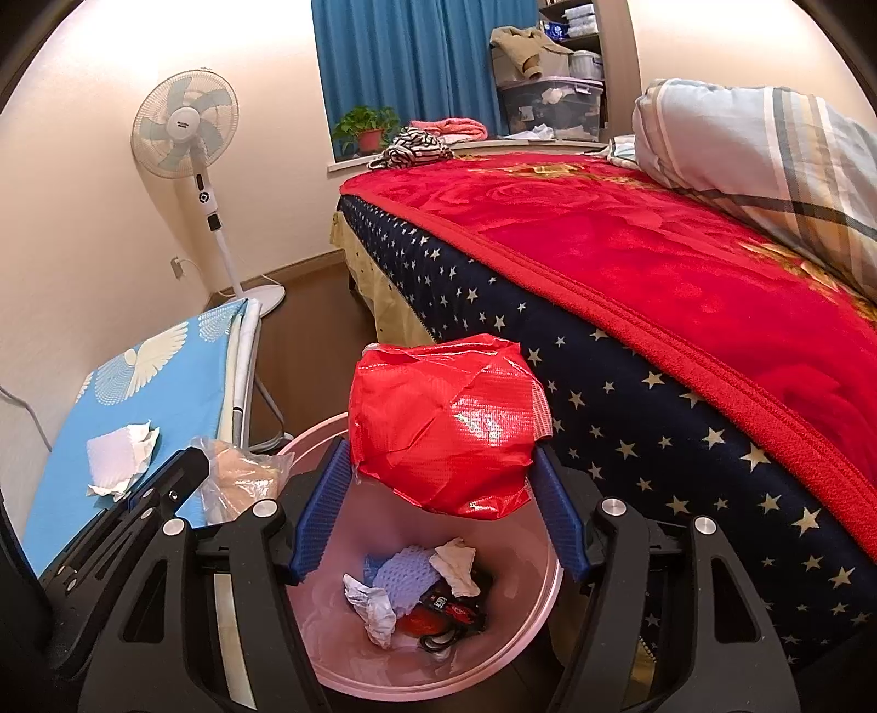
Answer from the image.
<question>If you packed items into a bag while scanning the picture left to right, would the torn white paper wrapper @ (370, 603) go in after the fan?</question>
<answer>yes</answer>
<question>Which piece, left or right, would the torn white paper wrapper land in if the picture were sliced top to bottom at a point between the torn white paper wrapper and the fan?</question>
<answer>right</answer>
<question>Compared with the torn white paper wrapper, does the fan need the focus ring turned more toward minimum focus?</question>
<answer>no</answer>
